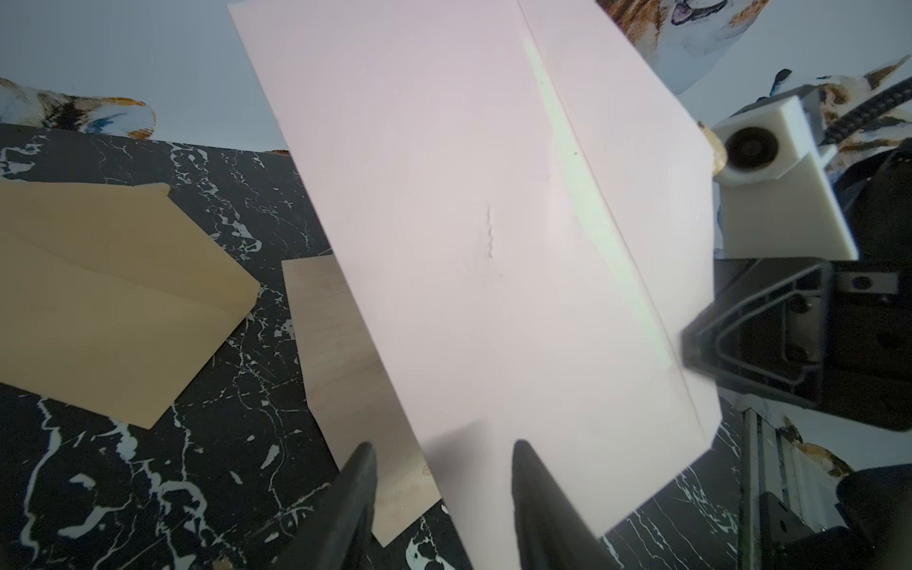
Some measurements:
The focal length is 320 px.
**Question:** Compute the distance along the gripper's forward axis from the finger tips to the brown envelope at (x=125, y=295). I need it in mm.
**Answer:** 144 millimetres forward.

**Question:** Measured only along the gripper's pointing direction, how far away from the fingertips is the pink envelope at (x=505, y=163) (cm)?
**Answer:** 6.4 centimetres or so.

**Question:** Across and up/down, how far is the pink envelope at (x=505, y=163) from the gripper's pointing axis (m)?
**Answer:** The in-plane displacement from the gripper axis to the pink envelope at (x=505, y=163) amounts to 0.022 metres to the right and 0.070 metres up.

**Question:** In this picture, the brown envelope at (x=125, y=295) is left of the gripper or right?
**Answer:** Left, no doubt.

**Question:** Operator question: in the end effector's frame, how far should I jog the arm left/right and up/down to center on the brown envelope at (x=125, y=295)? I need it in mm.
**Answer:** The in-plane displacement from the gripper axis to the brown envelope at (x=125, y=295) amounts to 240 millimetres to the left and 30 millimetres down.

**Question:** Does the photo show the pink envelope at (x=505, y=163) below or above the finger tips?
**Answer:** In the photo, the pink envelope at (x=505, y=163) is above the finger tips.

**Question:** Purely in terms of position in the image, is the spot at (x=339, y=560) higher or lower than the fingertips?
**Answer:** In the image, the spot at (x=339, y=560) appears lower than the fingertips.

